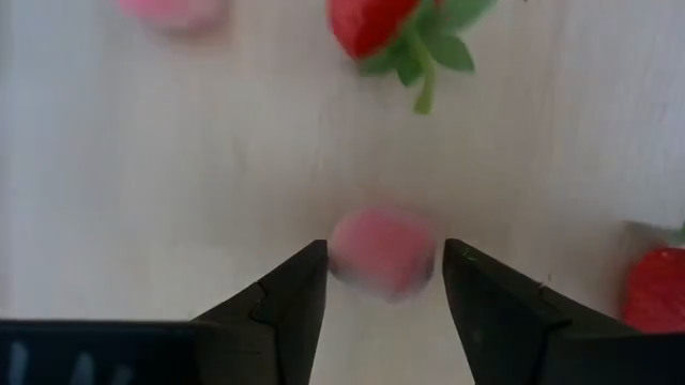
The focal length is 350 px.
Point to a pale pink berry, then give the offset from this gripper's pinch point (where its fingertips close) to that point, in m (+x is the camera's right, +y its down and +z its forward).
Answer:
(382,248), offset (0.001, -0.003, -0.002)

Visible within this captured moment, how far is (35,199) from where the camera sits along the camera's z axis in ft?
0.42

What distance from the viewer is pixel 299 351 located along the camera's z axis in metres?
0.08

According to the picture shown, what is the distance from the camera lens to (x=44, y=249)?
0.13m

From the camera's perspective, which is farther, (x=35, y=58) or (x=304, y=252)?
(x=35, y=58)

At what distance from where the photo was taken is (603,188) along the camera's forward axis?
0.360ft

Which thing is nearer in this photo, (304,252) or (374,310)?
(304,252)

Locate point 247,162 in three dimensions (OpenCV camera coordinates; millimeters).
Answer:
(-34, -12, 119)

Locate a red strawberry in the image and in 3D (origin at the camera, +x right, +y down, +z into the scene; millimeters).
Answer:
[368, 21], at (6, -44, 87)

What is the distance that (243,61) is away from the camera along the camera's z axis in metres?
0.12

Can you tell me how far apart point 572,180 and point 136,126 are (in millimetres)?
148

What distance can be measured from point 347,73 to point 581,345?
0.311 ft

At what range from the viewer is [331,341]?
12.5 centimetres

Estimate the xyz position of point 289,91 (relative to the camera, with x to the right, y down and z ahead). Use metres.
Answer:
(-0.019, -0.035, 0.115)

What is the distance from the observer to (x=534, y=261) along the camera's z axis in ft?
0.38

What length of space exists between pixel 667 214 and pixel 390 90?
9.7cm

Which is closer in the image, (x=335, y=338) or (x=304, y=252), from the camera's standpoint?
(x=304, y=252)

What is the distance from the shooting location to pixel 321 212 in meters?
0.12

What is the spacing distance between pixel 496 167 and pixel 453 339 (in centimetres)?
6.1
